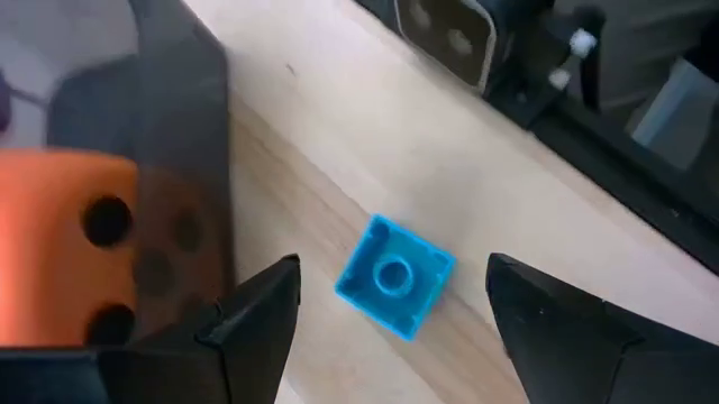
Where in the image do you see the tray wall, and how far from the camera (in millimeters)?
[185,168], 140 millimeters

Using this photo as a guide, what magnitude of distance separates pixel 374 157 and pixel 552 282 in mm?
92

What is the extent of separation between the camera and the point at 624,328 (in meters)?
0.063

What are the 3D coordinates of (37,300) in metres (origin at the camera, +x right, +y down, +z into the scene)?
(-0.080, 0.023, 0.089)

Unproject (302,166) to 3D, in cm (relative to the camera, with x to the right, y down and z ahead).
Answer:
(-2.8, -1.8, 16.7)

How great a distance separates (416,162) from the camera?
0.153 metres

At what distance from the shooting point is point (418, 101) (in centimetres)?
15.7

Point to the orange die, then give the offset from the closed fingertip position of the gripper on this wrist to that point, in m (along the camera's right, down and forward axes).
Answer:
[84, 240], offset (-0.087, -0.009, -0.010)

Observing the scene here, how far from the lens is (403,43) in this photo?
0.163m

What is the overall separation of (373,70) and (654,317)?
144 millimetres

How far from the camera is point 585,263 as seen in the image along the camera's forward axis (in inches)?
5.11

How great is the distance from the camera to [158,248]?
120 mm

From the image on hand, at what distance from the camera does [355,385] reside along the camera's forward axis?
0.146 m

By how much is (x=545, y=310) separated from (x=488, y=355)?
0.222ft

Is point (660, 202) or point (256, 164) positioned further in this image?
point (256, 164)

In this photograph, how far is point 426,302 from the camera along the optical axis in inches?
5.17

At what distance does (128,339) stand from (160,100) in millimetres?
81

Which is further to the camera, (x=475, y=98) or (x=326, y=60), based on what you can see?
(x=326, y=60)

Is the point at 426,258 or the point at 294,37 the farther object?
the point at 294,37
